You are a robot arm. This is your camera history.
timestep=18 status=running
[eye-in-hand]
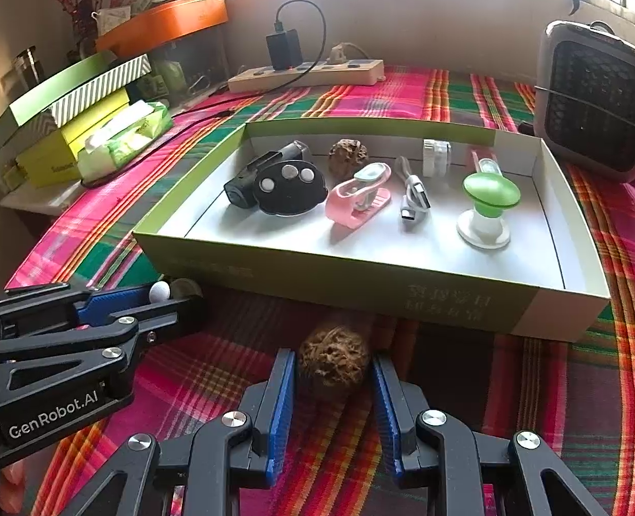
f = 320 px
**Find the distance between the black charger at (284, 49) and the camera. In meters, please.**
0.423 m, roughly.

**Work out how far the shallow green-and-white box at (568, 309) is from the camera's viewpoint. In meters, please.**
Looks like 0.097 m.

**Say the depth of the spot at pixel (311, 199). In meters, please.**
It's 0.198 m away.

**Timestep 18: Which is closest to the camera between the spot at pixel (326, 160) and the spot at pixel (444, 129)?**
That would be the spot at pixel (444, 129).

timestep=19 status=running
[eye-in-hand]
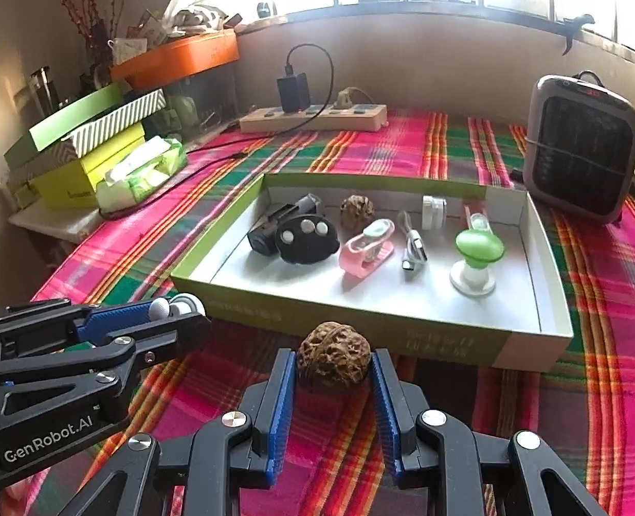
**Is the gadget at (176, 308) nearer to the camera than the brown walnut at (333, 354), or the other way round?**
The closer one is the brown walnut.

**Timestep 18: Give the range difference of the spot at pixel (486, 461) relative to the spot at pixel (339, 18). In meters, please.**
My estimate is -0.408 m.

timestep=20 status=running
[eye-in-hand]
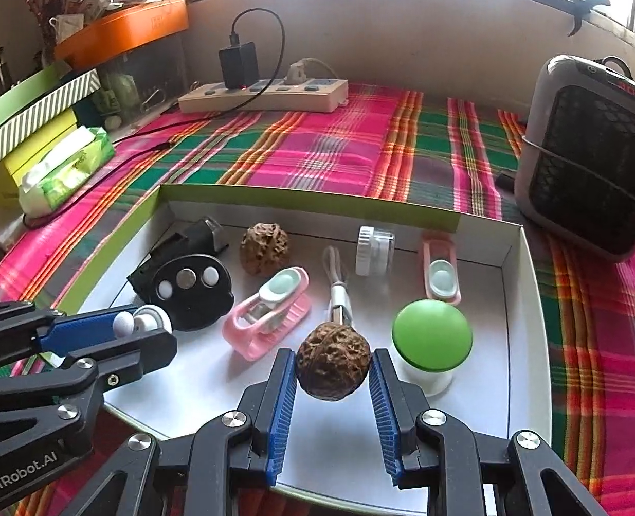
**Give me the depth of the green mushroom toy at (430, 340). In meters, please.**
Roughly 0.114 m.

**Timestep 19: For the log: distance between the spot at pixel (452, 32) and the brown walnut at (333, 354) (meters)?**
They're about 0.590 m apart.

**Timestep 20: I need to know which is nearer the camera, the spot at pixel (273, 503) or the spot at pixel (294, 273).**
The spot at pixel (273, 503) is nearer the lens.

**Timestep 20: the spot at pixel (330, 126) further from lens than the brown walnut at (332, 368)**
yes

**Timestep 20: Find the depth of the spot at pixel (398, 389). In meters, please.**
Approximately 0.090 m.

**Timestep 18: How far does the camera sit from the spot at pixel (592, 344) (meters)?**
The depth is 0.108 m.

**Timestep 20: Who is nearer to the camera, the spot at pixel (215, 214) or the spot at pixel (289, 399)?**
The closer one is the spot at pixel (289, 399).

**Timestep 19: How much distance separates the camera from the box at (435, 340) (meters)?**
Somewhere near 0.148 m.

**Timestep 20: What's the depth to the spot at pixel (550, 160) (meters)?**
Roughly 0.160 m from the viewpoint.

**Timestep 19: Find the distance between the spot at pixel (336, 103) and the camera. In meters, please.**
Roughly 0.485 m from the viewpoint.

